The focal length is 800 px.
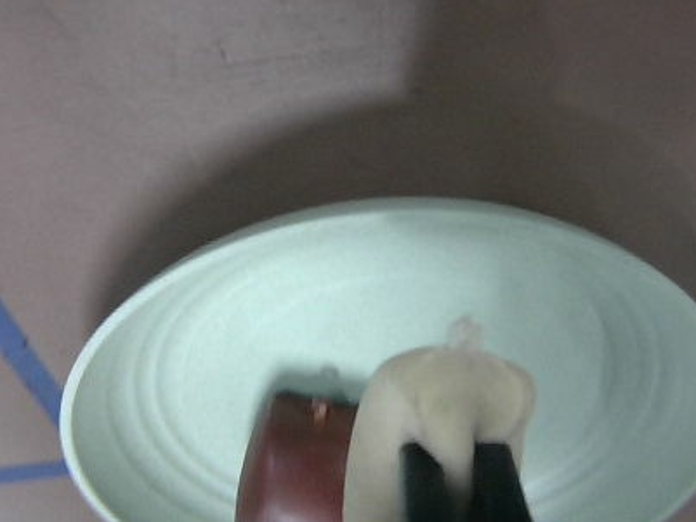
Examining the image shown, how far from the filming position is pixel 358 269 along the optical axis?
0.734ft

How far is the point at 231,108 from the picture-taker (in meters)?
0.191

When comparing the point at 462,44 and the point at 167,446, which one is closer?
the point at 462,44

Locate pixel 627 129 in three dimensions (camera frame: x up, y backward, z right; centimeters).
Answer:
(3.3, -19.4, 6.9)

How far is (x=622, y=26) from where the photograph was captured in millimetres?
174

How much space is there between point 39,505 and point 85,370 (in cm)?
12.4

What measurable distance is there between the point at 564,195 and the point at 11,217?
0.145 metres

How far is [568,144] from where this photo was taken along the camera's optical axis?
0.198 meters

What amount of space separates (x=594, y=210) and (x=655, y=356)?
57mm

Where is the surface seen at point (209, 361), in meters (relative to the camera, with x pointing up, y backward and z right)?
(-0.030, -0.250, -0.042)

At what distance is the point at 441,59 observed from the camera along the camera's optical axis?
18.1 cm

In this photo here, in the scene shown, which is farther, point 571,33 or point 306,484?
point 306,484

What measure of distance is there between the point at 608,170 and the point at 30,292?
0.163 m

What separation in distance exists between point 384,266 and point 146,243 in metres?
0.065

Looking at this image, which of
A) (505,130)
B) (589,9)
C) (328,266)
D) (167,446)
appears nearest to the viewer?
(589,9)

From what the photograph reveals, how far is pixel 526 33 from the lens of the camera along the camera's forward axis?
0.176 m

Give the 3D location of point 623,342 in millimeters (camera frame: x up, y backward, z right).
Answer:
(-25, -242, 84)

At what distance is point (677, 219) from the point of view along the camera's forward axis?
8.46 inches

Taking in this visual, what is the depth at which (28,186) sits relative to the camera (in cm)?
20.8

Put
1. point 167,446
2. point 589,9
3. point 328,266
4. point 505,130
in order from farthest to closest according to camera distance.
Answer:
1. point 167,446
2. point 328,266
3. point 505,130
4. point 589,9

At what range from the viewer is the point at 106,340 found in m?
0.210

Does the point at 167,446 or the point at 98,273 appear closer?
the point at 98,273

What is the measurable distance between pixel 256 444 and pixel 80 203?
0.295 feet
